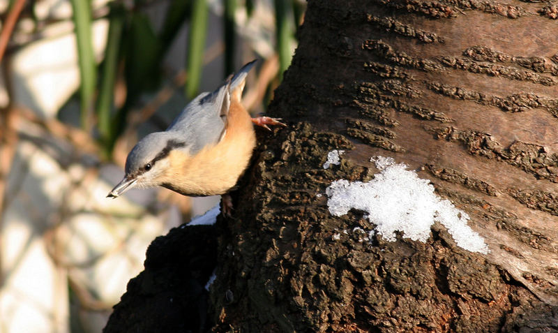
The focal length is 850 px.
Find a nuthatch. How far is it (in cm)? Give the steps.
Position in the image: (197, 145)
Edges: (109, 197), (246, 112)
Size in the image = sqrt((246 - 109)^2 + (197 - 112)^2) = 161 px
Actual size ≈ 11.3 cm
Depth = focal length * actual size / size in the image = 850 * 11.3 / 161 = 59.7 cm
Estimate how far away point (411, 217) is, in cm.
46.7
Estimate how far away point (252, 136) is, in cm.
59.6
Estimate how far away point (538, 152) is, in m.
0.464
